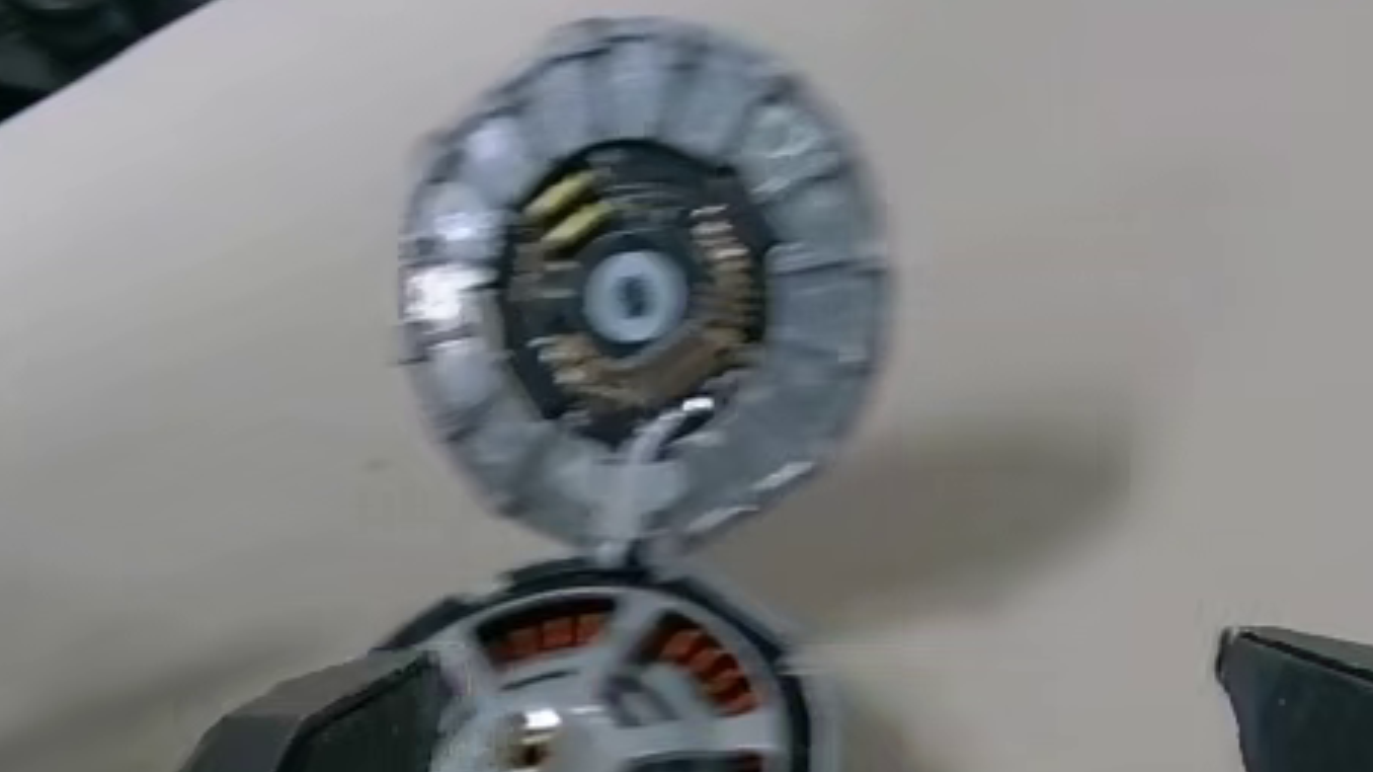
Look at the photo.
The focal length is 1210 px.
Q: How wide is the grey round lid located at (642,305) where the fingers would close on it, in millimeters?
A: approx. 88 mm
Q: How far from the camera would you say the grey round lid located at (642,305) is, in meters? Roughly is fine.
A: approx. 0.21 m
